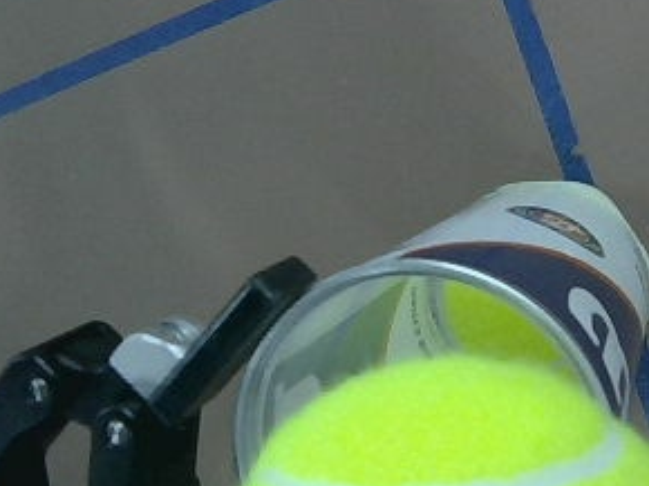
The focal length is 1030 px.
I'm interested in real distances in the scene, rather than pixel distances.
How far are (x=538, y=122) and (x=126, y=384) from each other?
23.1 cm

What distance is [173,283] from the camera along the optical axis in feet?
1.49

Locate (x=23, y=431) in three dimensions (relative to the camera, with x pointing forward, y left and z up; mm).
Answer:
(216, 61, -38)

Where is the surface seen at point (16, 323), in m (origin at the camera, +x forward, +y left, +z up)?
(0.482, 0.141, -0.036)

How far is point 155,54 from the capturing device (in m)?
0.44

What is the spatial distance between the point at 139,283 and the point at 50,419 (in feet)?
0.79

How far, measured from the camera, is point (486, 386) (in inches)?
4.91

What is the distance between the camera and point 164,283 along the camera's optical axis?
45.4 centimetres

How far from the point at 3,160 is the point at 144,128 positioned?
73mm

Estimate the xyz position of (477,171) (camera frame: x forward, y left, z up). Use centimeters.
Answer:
(40.1, -6.0, 2.8)

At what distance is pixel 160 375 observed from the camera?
0.676 ft

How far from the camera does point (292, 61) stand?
1.377 feet

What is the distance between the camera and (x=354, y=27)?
409 millimetres

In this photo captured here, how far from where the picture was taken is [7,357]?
0.49m

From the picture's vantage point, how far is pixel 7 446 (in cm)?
21.9

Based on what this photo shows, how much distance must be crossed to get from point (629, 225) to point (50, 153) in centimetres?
25.2
